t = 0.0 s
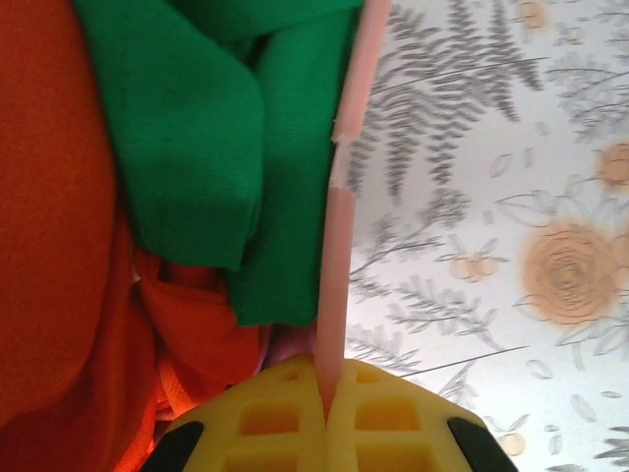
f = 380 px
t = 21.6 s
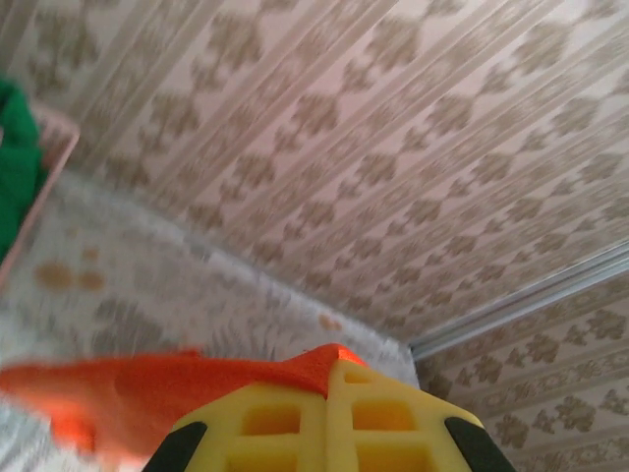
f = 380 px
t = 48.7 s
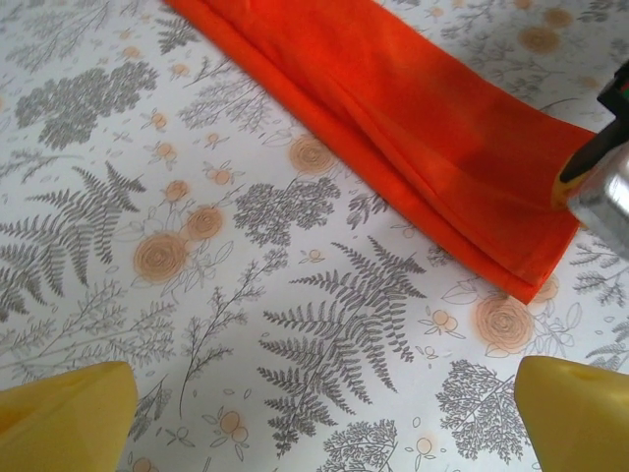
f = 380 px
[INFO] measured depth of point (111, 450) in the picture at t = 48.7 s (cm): 8.5
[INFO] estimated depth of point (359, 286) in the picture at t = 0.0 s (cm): 16.7
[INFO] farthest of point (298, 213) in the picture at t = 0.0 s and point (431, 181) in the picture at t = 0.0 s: point (431, 181) in the picture at t = 0.0 s
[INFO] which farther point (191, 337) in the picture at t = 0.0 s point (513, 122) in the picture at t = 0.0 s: point (513, 122) in the picture at t = 0.0 s
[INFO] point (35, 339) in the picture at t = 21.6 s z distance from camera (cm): 40.4
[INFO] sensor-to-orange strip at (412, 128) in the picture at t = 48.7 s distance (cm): 32.1
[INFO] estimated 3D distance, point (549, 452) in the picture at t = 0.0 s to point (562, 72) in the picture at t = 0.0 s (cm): 17.0
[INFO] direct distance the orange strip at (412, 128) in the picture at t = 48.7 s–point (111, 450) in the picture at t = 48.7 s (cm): 30.1
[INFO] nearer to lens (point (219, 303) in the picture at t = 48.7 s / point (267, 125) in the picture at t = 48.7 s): point (219, 303) in the picture at t = 48.7 s
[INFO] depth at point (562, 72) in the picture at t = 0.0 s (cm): 17.6
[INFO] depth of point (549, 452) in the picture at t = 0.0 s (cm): 16.1
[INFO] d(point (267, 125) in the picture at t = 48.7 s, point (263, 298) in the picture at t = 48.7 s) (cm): 15.6
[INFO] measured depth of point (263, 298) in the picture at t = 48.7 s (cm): 27.4
